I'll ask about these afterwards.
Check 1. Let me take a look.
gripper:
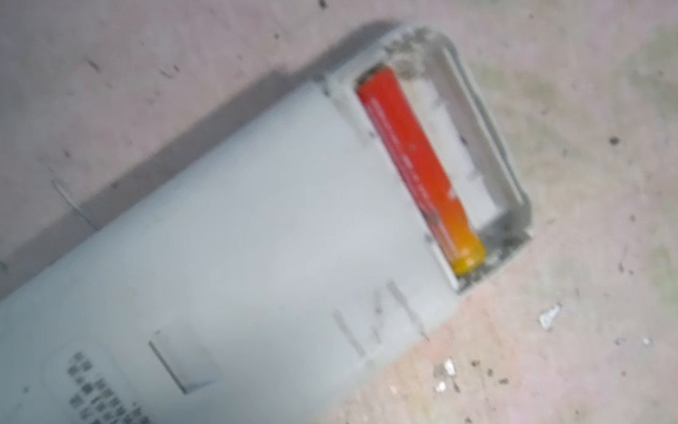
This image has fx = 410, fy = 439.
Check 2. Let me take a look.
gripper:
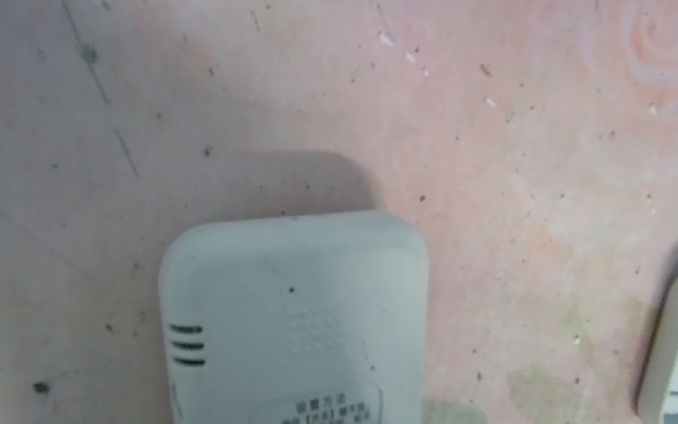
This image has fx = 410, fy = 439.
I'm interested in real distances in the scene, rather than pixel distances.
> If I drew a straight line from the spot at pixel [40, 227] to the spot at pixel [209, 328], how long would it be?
approx. 4.0 cm
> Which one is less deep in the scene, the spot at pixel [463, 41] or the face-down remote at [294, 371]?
the face-down remote at [294, 371]
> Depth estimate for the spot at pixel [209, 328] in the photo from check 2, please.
approx. 6.4 cm
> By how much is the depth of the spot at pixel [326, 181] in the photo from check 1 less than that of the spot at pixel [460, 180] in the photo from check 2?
2.7 cm
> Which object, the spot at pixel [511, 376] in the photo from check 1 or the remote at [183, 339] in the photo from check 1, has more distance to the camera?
the spot at pixel [511, 376] in the photo from check 1
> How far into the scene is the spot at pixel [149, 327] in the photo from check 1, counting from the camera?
approx. 7.0 cm
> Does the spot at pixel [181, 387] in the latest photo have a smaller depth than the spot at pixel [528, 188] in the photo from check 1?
yep
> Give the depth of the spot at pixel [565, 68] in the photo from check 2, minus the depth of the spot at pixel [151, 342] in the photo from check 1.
5.4 cm
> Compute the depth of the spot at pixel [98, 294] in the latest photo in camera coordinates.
approx. 7.6 cm
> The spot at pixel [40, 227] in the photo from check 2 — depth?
approx. 7.2 cm
